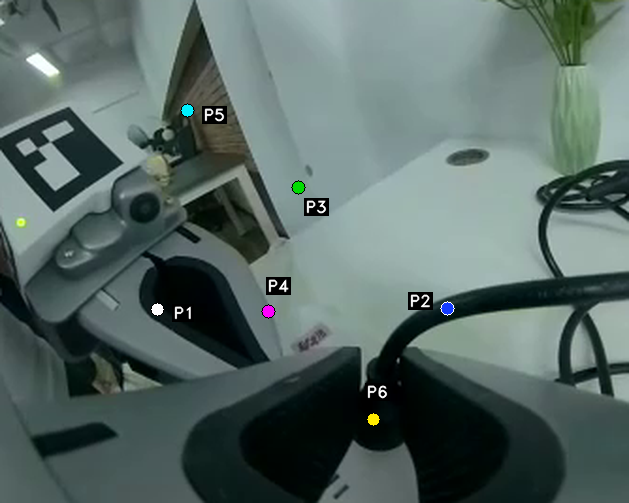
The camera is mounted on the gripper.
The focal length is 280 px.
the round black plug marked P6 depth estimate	10.8cm.
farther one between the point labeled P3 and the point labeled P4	The point labeled P3.
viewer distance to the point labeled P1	14.7cm.
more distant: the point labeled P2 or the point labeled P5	The point labeled P5.
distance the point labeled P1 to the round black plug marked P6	11.6cm.
